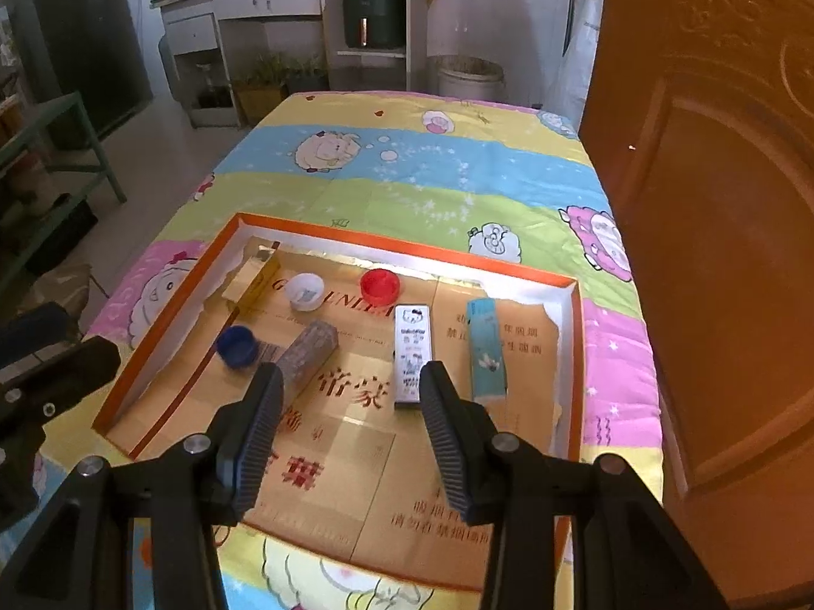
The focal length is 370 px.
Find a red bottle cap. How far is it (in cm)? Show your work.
Pixel: (379, 285)
Edges: (360, 287), (400, 287)
Apparent span = 400 − 360 = 40 px
Real span ≈ 3.1 cm
Distance from the camera = focal length × real span ÷ apparent span = 370 × 3.1 ÷ 40 = 28.7 cm
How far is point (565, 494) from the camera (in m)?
0.062
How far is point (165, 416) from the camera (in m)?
0.224
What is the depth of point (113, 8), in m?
1.643
